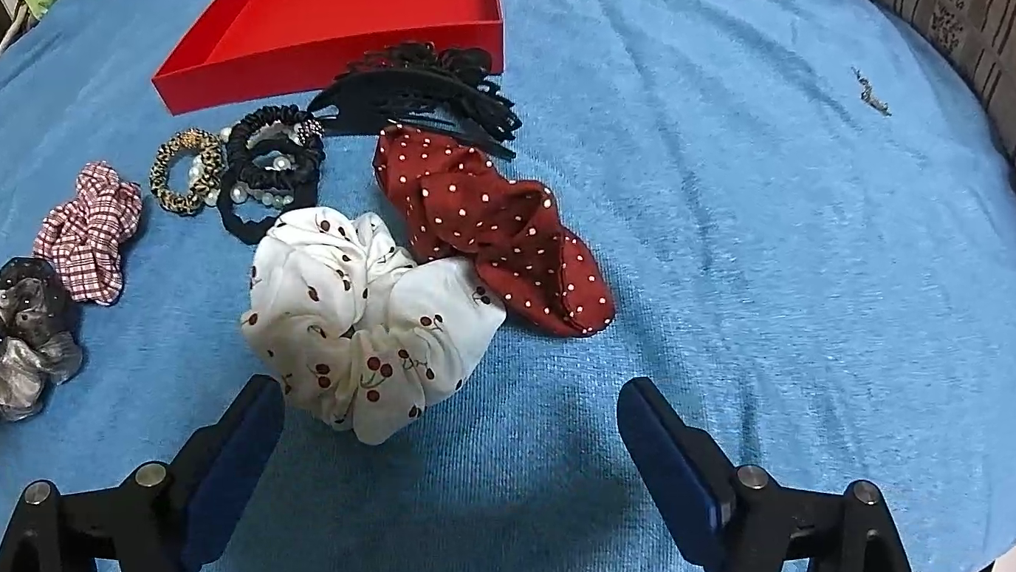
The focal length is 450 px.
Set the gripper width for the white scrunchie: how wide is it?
2.9 inches wide.
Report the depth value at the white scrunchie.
About 5.1 inches from the camera.
